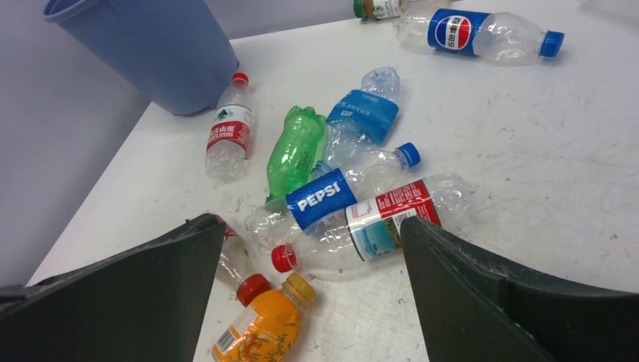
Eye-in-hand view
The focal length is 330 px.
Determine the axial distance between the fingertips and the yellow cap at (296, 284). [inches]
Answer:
2.5 inches.
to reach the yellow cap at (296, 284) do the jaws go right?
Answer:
No.
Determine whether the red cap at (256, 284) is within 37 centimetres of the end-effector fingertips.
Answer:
Yes.
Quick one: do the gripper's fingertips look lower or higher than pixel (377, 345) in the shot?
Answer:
Higher.
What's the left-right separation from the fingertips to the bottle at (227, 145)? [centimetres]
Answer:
Left 14.2 centimetres.
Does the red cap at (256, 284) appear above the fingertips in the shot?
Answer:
No.
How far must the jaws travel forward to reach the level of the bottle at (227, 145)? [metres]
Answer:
0.303 metres.
